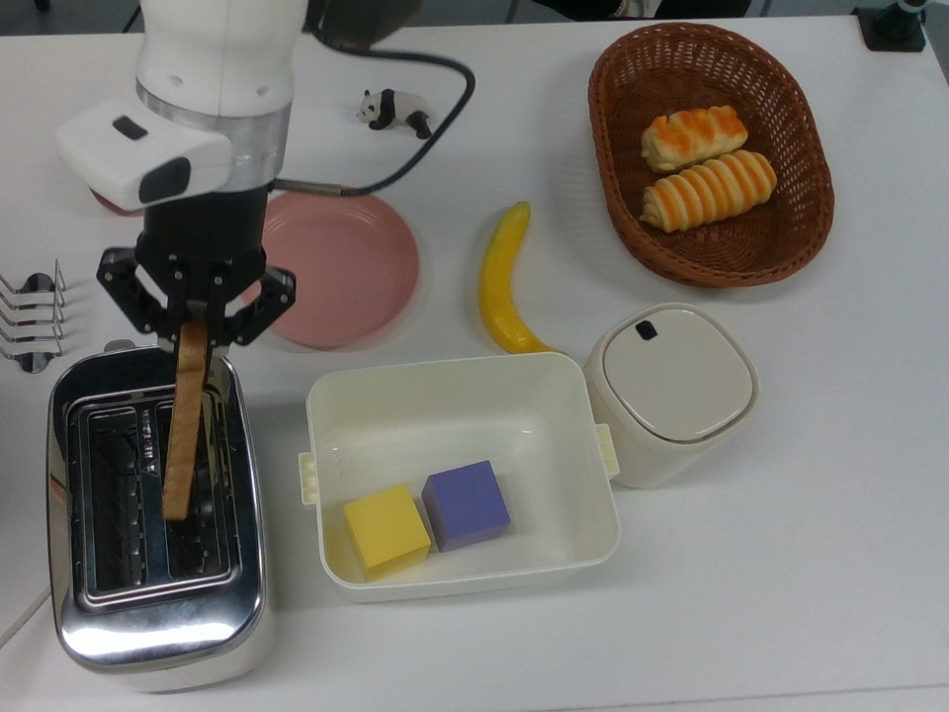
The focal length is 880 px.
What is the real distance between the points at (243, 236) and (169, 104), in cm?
9.8
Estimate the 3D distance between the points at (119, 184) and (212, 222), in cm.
7.8
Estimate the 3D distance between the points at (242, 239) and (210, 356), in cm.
11.7
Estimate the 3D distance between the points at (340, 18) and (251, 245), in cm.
14.6
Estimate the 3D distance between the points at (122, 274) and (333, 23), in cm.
20.8
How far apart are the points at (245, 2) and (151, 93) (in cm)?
7.7
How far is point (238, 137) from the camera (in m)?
0.47
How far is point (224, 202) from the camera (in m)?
0.51
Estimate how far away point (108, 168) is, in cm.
45.2
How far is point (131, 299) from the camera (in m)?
0.58
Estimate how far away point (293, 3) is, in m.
0.44
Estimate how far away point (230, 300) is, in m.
0.59
